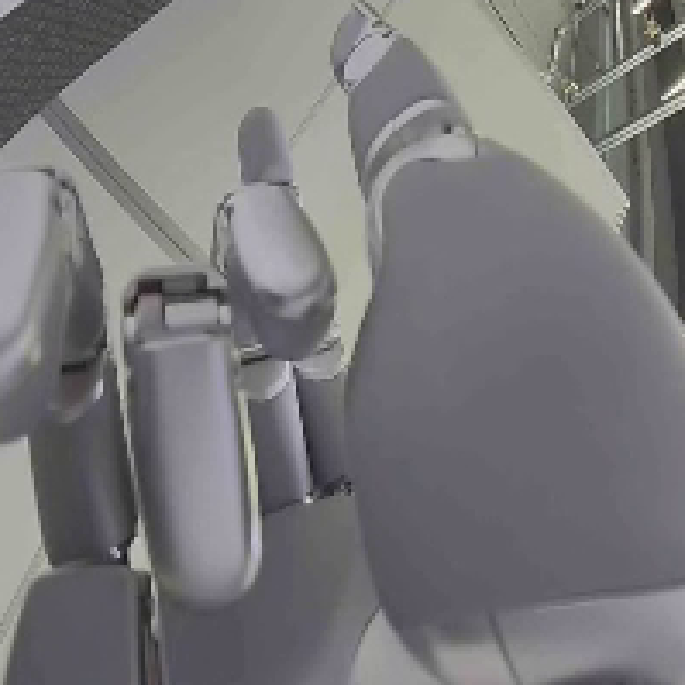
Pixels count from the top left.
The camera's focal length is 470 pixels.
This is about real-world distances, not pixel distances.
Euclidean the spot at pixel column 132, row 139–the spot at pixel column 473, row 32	41.0 inches
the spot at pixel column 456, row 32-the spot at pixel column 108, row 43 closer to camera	the spot at pixel column 108, row 43
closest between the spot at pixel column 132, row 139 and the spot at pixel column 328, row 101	the spot at pixel column 132, row 139
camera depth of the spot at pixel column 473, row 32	50.4 inches
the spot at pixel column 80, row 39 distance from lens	11.5 inches
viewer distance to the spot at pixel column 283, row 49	43.5 inches
